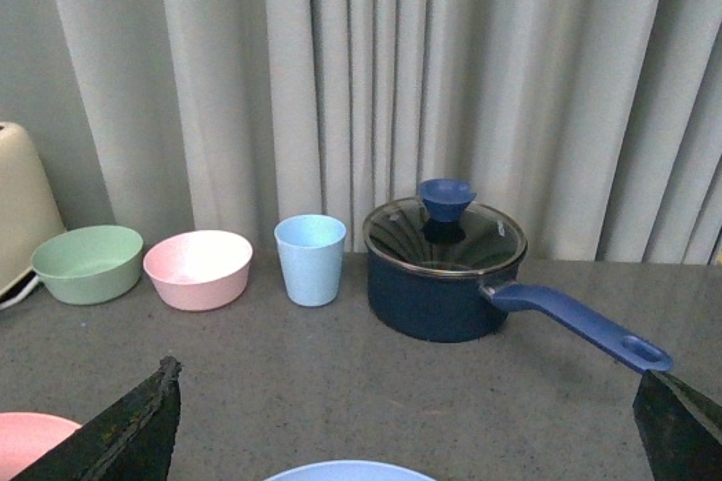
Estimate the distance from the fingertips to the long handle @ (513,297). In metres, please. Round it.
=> Something like 0.39 metres.
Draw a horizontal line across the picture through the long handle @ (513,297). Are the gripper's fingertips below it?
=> Yes.
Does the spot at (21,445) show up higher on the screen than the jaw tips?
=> No.
